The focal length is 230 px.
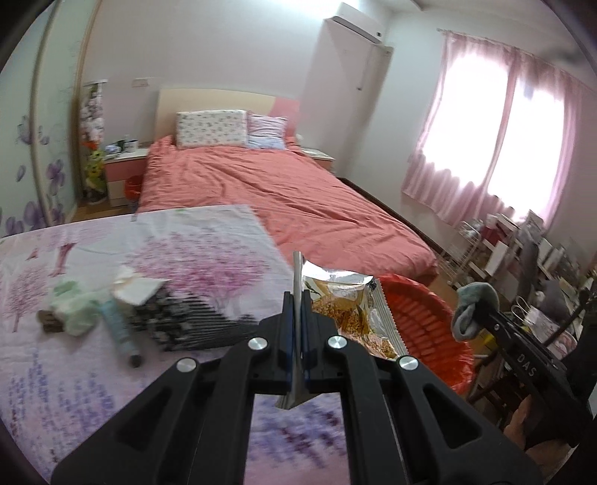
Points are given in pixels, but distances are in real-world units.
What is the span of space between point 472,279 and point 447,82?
212.0 centimetres

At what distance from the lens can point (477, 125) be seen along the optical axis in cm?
154.3

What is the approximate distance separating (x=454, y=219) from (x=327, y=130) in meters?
1.861

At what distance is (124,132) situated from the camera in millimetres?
1487

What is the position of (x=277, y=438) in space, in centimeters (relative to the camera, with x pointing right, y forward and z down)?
(-2.1, 16.9, 19.5)

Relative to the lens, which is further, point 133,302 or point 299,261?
point 133,302

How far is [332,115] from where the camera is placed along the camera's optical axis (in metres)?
2.563

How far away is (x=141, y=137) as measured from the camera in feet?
5.331

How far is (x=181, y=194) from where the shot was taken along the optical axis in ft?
3.384

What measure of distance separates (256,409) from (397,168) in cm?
290.2

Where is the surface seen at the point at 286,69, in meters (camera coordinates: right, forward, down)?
(-0.120, 1.929, -1.861)

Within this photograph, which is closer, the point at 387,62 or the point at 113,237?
the point at 113,237

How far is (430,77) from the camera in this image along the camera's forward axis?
1840mm

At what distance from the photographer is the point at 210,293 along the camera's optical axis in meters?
0.304

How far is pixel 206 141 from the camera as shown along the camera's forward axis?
68.24 inches

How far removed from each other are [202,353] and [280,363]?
0.677ft

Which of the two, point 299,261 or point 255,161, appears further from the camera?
point 255,161
